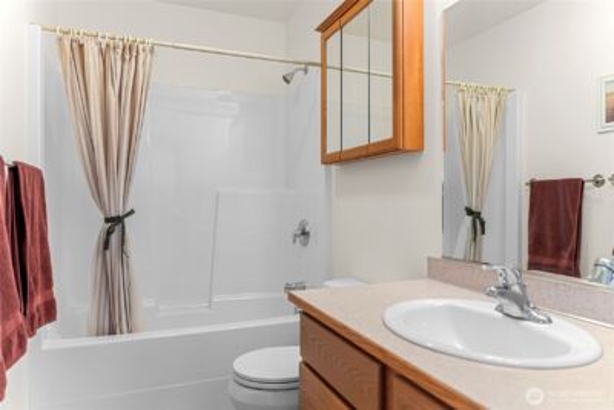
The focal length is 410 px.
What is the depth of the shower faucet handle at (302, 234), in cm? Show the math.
Endpoints: (303, 219), (303, 246)
Real size ≈ 18.0 cm
Size in pixels = 246 − 219 = 27 px
Distance = focal length × real size ÷ size in pixels = 410 × 18.0 ÷ 27 = 273.3 cm
